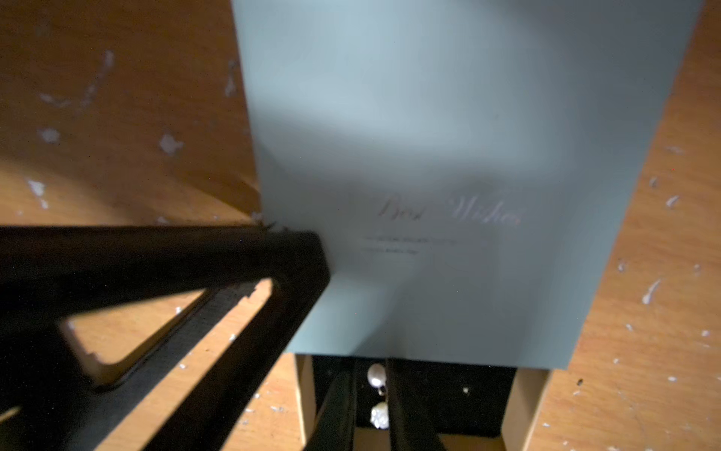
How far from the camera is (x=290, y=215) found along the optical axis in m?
0.067

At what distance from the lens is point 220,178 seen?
0.334 feet

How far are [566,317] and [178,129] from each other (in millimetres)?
143

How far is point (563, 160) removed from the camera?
0.060 meters

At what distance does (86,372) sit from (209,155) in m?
0.072

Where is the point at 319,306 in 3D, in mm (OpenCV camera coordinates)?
(-13, 23, 76)

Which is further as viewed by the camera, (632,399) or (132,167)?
(632,399)

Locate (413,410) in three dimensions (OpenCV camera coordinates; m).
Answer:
(0.015, 0.049, 0.071)

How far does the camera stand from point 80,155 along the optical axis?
0.102m

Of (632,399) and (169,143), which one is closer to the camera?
(169,143)

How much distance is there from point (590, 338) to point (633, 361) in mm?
26

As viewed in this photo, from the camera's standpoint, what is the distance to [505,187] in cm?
6.2

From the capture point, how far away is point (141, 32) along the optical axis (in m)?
0.086

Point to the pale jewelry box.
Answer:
(449, 136)

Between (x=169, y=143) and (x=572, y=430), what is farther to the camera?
(x=572, y=430)

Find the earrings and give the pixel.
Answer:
(377, 375)

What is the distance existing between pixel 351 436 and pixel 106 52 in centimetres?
14.3

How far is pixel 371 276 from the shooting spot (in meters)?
0.071

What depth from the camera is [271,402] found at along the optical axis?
0.147m
